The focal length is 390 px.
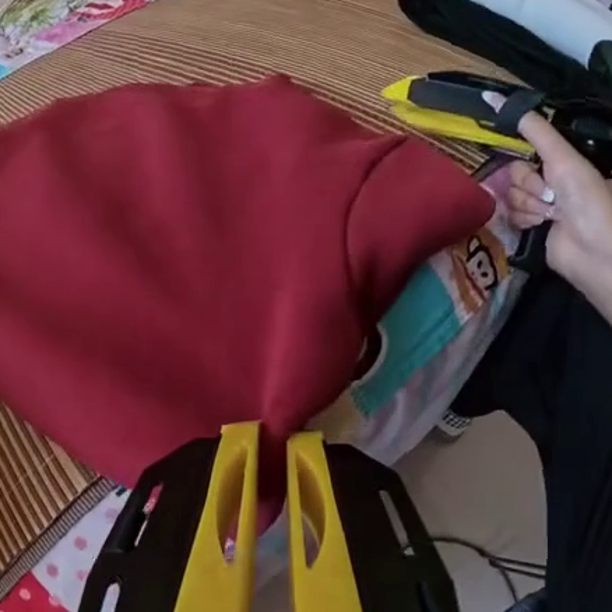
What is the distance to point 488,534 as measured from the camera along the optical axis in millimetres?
962

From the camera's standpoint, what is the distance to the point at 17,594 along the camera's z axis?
0.620 ft

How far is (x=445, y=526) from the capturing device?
98.4cm

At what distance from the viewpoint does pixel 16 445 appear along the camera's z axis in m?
0.25

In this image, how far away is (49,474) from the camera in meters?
0.23

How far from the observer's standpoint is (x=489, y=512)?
1.00 metres

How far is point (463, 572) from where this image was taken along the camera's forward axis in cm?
91.3

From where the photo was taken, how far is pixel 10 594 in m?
0.19
